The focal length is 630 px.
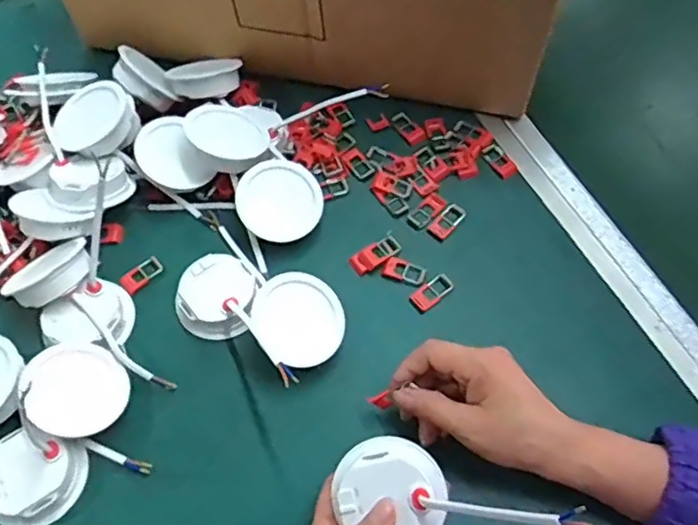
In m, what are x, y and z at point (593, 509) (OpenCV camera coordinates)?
(0.167, 0.169, 0.434)

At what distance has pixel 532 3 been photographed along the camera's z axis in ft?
1.684

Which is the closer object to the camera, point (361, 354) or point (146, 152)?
point (361, 354)

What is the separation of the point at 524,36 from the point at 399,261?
22.4 cm

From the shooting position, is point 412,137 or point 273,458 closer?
point 273,458

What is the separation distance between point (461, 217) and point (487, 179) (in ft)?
0.176

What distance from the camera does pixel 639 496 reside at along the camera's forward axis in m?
0.401

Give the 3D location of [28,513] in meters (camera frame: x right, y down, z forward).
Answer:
(-0.221, 0.174, 0.439)

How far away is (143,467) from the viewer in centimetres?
46.2

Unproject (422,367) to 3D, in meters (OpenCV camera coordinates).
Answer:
(0.051, 0.073, 0.444)

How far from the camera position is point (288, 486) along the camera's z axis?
46.7 centimetres

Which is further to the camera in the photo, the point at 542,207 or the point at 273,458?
the point at 542,207

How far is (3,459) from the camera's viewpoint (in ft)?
1.466

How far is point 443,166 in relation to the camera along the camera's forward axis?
588 millimetres

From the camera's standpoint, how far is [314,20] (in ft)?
1.837

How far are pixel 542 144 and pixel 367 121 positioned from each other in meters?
0.170

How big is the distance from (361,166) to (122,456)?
12.59 inches

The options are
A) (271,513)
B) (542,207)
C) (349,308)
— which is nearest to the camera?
(271,513)

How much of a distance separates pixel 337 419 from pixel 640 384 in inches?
9.34

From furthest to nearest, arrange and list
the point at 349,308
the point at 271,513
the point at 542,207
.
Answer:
the point at 542,207, the point at 349,308, the point at 271,513

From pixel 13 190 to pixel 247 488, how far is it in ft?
1.102

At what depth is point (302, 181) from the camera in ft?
1.811

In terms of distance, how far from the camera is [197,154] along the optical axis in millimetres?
540
